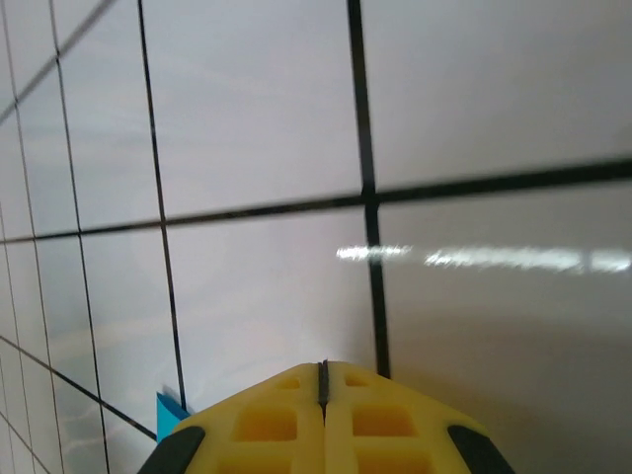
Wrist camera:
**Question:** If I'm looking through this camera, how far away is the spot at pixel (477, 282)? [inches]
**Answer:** Around 3.1 in.

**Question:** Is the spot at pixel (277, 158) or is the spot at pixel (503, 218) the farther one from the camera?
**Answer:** The spot at pixel (277, 158).

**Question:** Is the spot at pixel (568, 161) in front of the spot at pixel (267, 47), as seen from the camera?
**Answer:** Yep.

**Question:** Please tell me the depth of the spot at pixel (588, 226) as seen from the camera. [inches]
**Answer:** Around 2.5 in.

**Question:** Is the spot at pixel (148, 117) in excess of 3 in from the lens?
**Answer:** Yep.

